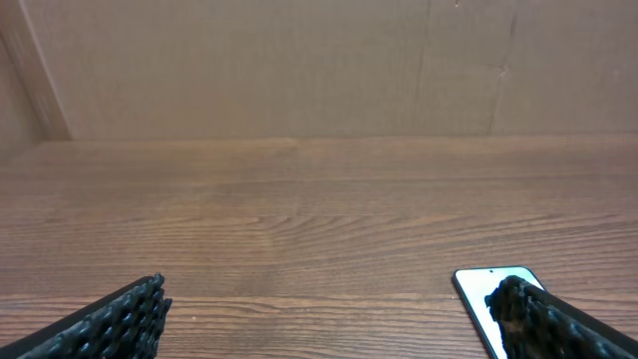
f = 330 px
Fingertips: closer than 12 cm to the phone @ (477, 280)?
Options: No | Yes
No
